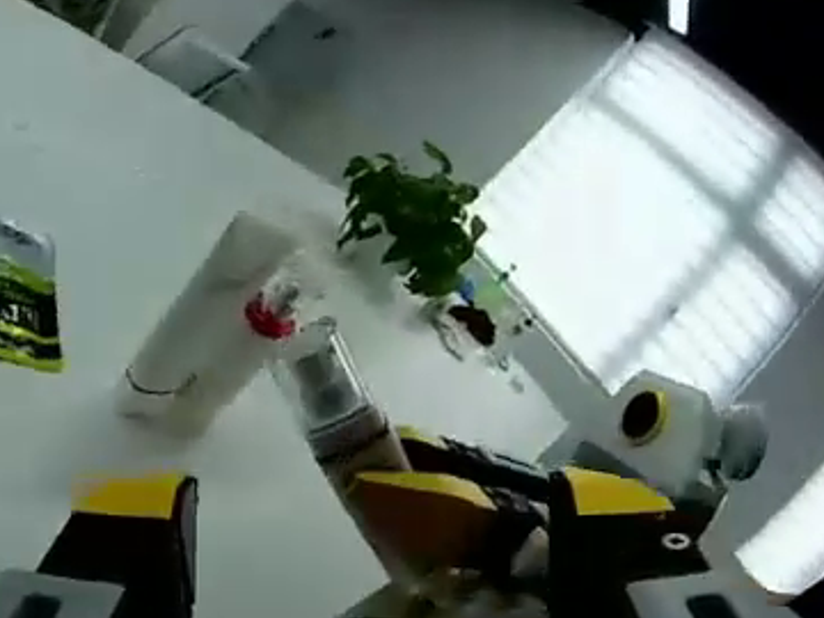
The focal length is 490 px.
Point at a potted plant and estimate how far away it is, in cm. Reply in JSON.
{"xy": [422, 211], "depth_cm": 107.0}
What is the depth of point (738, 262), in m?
1.986
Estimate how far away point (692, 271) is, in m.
2.102
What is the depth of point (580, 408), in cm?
218.8
